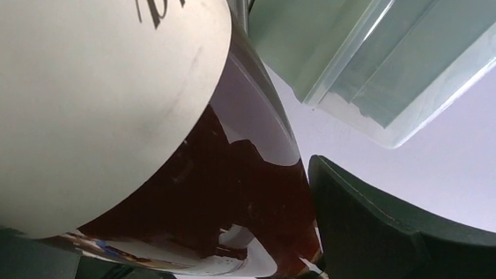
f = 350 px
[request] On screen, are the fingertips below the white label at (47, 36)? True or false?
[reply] True.
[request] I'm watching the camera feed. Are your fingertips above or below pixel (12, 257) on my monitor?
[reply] Above.
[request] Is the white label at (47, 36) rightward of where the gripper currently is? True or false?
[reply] False.
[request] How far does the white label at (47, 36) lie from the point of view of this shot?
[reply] Around 4.9 cm.
